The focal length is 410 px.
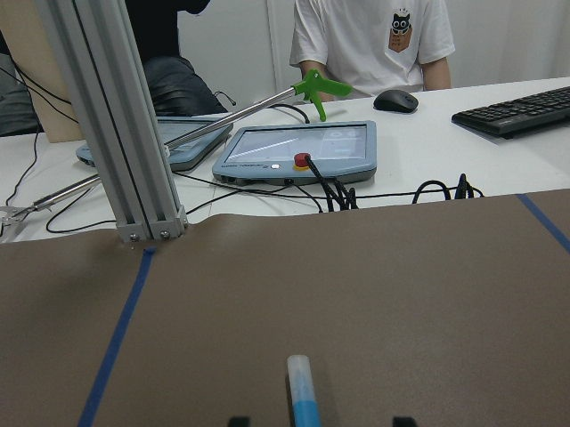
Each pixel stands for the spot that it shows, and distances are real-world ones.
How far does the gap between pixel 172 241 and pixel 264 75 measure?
1982 mm

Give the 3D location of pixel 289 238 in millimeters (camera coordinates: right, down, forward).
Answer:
(5, 28, 426)

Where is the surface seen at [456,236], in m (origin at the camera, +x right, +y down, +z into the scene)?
(0.168, 0.024, 0.404)

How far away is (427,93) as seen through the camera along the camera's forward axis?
1.083 meters

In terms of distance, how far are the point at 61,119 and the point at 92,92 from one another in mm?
761

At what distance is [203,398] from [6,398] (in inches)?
5.83

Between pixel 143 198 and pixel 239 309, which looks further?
pixel 143 198

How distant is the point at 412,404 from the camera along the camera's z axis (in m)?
0.265

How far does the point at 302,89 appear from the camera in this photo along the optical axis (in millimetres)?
929

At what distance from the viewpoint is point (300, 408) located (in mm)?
259

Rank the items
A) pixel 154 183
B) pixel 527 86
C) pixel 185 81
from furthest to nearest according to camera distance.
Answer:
pixel 185 81
pixel 527 86
pixel 154 183

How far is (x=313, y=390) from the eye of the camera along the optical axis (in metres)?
0.280

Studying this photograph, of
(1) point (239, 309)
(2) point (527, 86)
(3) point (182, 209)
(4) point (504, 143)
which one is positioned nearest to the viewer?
(1) point (239, 309)

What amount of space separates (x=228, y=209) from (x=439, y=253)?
0.393 meters

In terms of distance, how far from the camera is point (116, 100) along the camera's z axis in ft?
1.185

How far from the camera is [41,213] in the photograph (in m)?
0.746

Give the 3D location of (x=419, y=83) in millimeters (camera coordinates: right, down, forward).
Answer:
(453, -435, 1383)

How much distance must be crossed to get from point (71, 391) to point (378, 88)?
1271mm

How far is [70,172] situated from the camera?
885 millimetres

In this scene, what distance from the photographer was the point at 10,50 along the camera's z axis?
91.8cm

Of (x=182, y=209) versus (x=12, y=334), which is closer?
(x=12, y=334)

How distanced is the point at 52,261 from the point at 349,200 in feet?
1.108

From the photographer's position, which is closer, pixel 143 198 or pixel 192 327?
pixel 192 327
